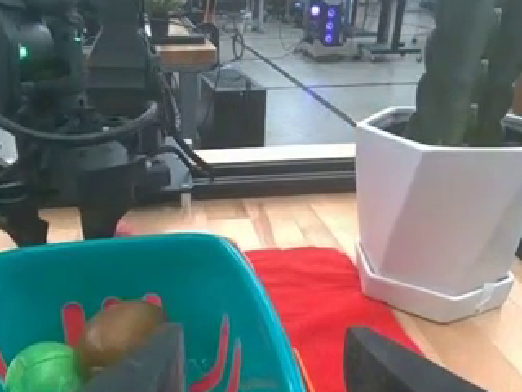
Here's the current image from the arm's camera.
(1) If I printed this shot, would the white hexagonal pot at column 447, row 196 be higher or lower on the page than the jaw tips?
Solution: Higher.
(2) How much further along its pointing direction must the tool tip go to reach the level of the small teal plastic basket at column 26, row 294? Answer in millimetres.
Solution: 219 millimetres.
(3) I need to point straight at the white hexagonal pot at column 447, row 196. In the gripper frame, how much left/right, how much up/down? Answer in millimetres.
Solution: 154 millimetres to the right and 24 millimetres down.
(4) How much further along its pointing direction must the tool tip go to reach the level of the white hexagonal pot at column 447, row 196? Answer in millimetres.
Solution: 270 millimetres.
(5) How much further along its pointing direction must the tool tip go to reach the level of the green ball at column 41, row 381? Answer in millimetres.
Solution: 165 millimetres.
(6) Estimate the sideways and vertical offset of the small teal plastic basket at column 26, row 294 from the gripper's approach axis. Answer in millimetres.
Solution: 131 millimetres to the left and 78 millimetres down.
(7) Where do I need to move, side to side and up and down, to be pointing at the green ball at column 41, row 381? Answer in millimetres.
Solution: 108 millimetres to the left and 108 millimetres down.
